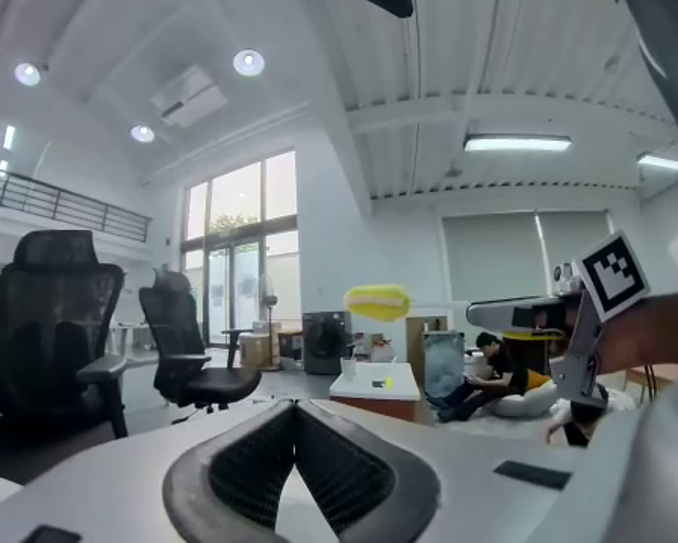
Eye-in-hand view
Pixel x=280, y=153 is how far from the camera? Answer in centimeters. 459.7 cm
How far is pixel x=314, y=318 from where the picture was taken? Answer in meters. 3.043 m
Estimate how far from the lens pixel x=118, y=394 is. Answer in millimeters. 352 mm
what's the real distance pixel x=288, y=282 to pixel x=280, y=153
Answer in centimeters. 285.0 cm
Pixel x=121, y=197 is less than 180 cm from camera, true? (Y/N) N
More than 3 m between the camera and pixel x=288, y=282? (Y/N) Y
